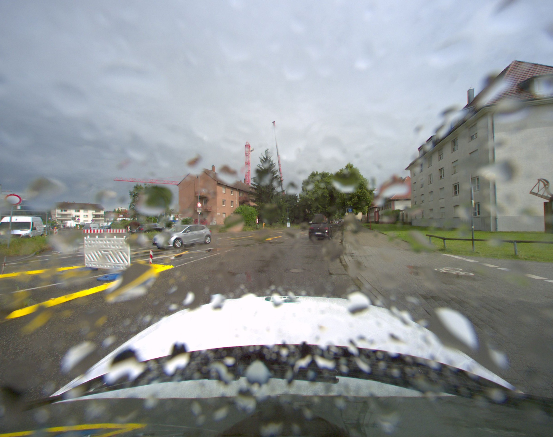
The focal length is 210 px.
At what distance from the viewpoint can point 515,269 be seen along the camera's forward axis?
610cm

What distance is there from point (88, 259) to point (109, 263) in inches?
40.8

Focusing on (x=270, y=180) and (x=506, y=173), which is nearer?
(x=506, y=173)

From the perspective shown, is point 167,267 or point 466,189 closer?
point 167,267

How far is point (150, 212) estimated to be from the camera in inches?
2375

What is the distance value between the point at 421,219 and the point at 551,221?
22026 millimetres

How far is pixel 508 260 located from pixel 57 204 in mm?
21584

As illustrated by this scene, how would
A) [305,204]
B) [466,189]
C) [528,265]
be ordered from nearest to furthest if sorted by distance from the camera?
[528,265], [466,189], [305,204]

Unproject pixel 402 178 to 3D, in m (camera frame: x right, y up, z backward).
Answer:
(39.77, 12.55, -65.72)

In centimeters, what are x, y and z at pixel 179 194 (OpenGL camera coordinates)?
(-2065, 505, -4450)

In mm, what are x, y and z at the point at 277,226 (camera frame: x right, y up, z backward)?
(107, -1628, -44396)

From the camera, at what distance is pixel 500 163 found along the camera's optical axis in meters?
19.2

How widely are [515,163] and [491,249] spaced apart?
1650cm

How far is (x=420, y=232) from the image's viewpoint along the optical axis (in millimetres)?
21340

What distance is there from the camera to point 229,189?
46.6 m

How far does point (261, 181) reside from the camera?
4893 centimetres

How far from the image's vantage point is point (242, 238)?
2058 centimetres

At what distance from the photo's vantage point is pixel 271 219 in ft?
160

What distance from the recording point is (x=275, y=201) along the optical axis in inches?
1900

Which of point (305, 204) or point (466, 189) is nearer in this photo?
point (466, 189)

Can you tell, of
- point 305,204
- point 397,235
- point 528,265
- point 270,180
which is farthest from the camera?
point 305,204

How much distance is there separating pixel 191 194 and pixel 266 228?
711 inches

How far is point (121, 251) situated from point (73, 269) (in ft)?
5.45
